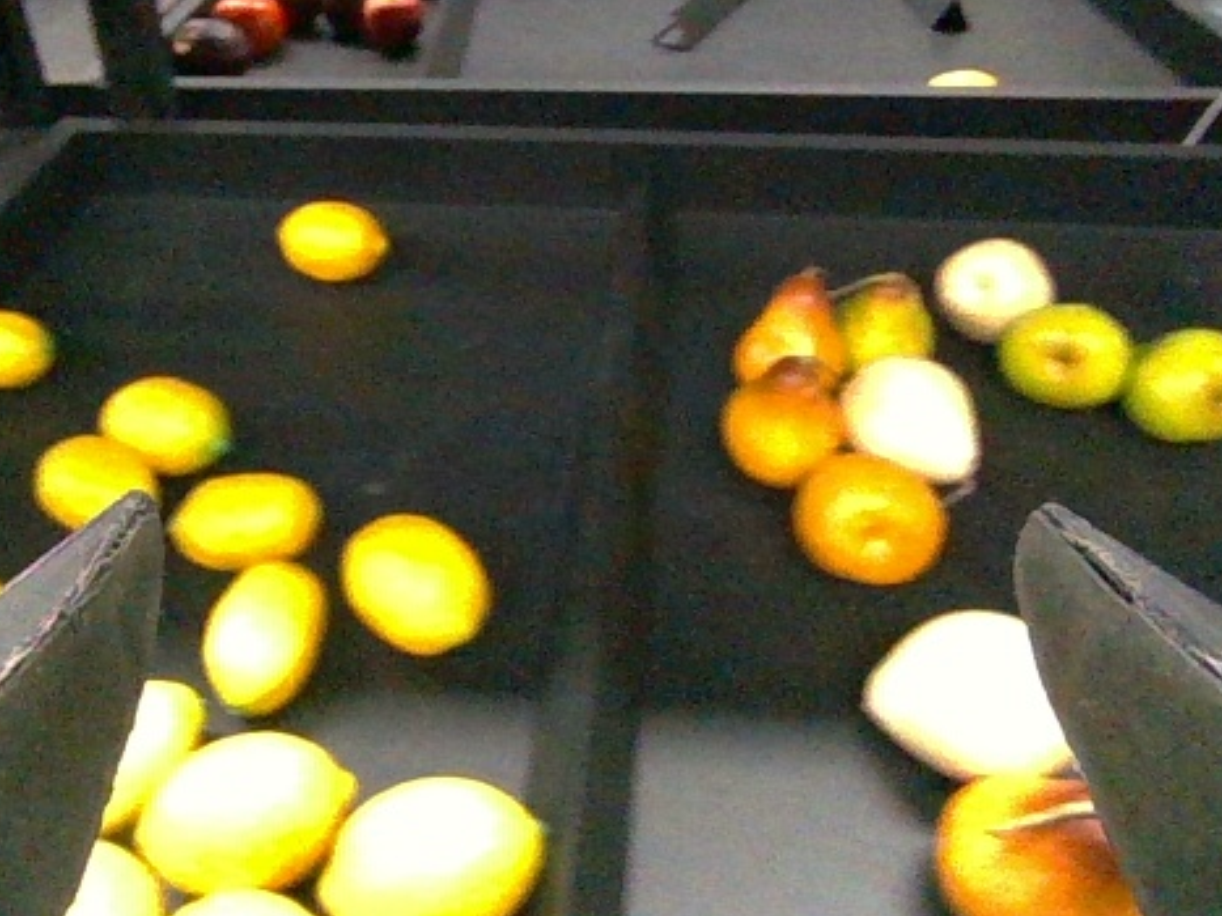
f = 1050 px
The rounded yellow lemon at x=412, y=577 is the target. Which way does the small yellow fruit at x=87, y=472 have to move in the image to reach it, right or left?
right
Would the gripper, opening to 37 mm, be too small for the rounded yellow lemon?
yes
